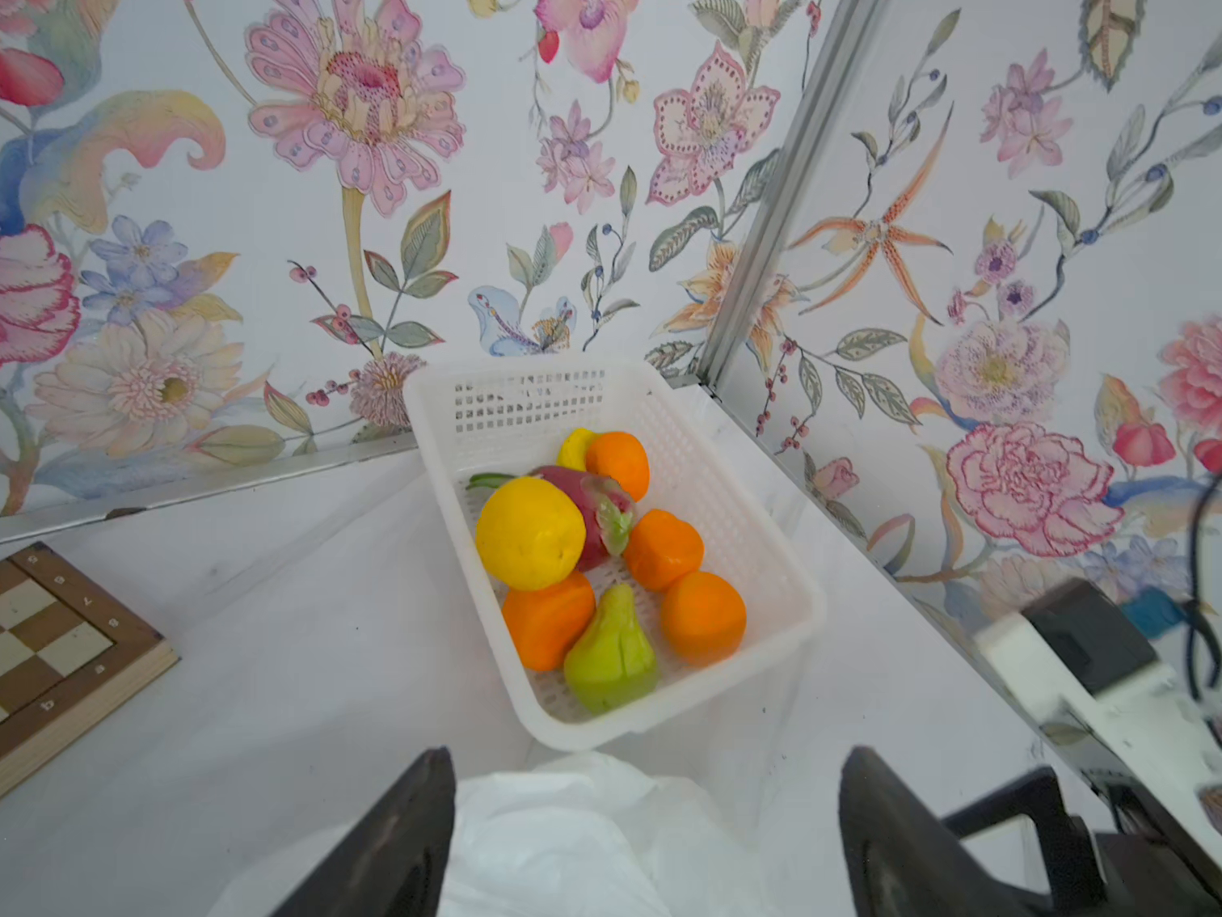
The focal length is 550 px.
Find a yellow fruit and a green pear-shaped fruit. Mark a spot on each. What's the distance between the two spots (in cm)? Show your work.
Yellow fruit: pixel (529, 537), depth ~ 37.3 cm
Green pear-shaped fruit: pixel (610, 661), depth ~ 39.5 cm
Offset across the image ~ 10.2 cm
Depth offset = 39.5 - 37.3 = 2.2 cm
Distance = sqrt(offset across the image**2 + depth offset**2) = sqrt(10.2**2 + 2.2**2) = 10.4 cm
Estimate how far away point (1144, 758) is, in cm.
18.4
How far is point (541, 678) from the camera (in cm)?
43.8
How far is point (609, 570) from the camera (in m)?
0.53
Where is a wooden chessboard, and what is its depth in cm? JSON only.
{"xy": [18, 655], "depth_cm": 32.8}
